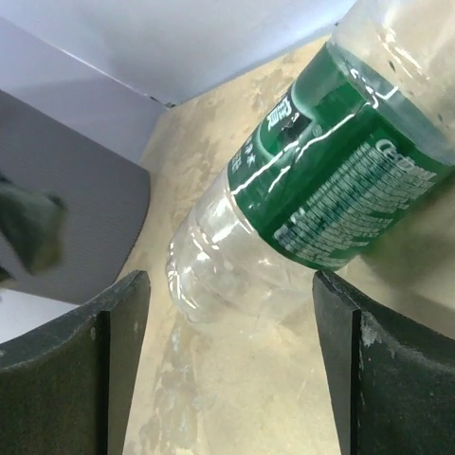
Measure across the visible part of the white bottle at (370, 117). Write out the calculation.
Physical size ~ 5.4 cm
Opposite edges: (316, 55), (431, 187)
Apparent size = sqrt((431 - 316)**2 + (187 - 55)**2) = 175 px
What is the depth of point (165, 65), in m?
0.590
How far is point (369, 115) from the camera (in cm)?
11.3
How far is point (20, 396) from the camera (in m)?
0.060
